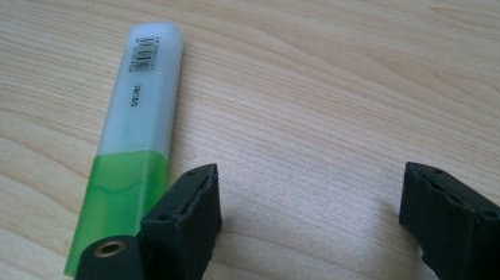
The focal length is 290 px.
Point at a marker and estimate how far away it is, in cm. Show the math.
Position in the image: (127, 178)
Opposite edges: (100, 144), (166, 161)
Size in pixels = √((166 − 100)² + (161 − 144)²) = 68 px
Actual size ≈ 2.4 cm
Depth = focal length × actual size / size in pixels = 290 × 2.4 / 68 = 10.2 cm
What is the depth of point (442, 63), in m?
0.150
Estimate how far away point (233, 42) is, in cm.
15.8
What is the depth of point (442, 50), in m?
0.155
